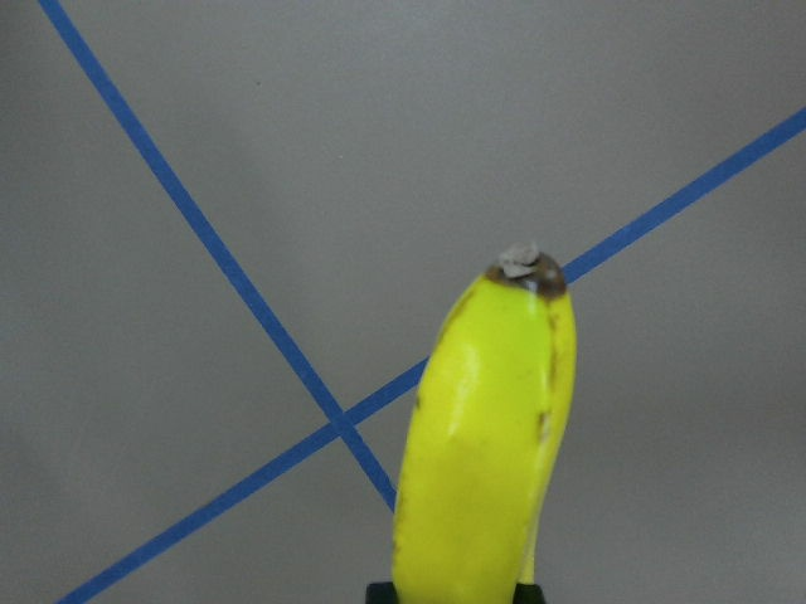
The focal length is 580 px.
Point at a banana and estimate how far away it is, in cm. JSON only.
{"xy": [496, 384], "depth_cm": 12.3}
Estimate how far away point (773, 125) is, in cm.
31.0
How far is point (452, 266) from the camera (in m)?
0.326
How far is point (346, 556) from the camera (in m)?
0.342
